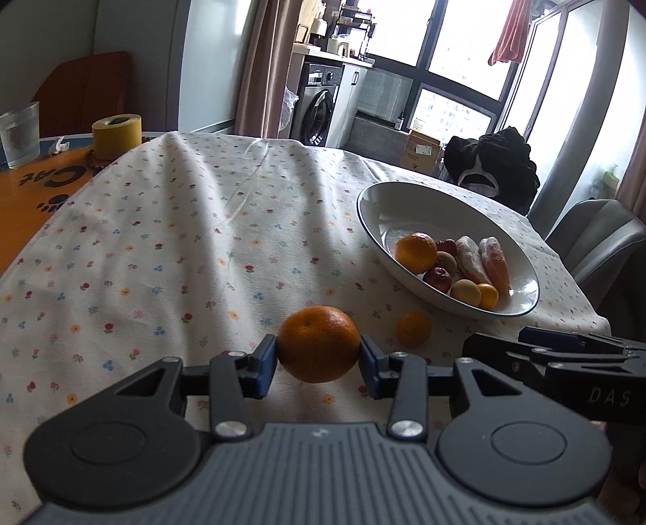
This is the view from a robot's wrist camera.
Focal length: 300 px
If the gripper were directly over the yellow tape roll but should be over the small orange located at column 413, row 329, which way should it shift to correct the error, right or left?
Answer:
right
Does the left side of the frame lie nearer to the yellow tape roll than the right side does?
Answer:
yes
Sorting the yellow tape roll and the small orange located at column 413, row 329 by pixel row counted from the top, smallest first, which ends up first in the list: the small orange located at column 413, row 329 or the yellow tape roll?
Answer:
the yellow tape roll
